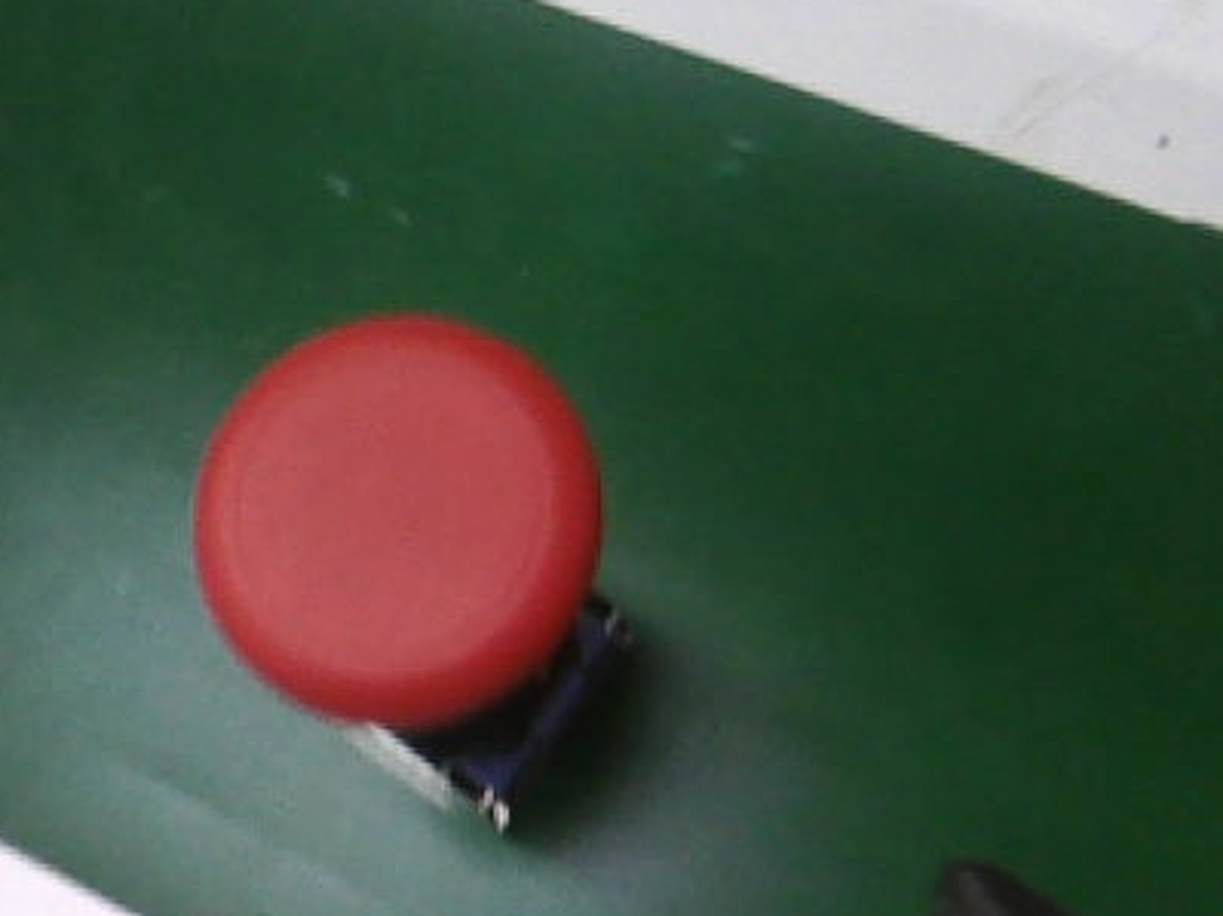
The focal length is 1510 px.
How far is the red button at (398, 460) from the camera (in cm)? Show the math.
Actual size ≈ 3.4 cm
Edges: (398, 317), (398, 724)
Size in the image = 724 - 317 = 407 px
Distance from the camera = focal length · actual size / size in the image = 1510 · 3.4 / 407 = 12.6 cm
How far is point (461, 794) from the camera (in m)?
0.200
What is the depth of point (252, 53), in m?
0.239
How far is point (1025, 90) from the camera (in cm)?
29.7
